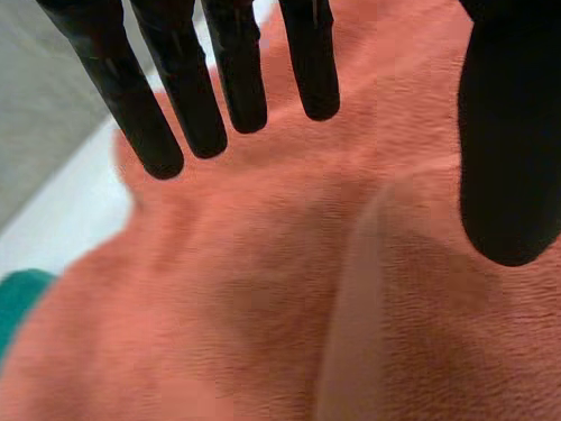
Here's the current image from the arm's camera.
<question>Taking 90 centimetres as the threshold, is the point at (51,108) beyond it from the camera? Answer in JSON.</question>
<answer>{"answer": false}</answer>
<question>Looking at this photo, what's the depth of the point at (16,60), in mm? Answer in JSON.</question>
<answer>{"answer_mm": 561}</answer>
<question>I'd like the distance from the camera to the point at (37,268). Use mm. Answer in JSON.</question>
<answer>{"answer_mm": 394}</answer>
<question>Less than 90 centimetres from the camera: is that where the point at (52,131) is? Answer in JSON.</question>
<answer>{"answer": true}</answer>
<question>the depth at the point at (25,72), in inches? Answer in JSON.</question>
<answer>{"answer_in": 22.4}</answer>
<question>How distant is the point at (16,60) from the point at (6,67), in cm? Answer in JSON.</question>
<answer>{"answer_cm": 1.6}</answer>
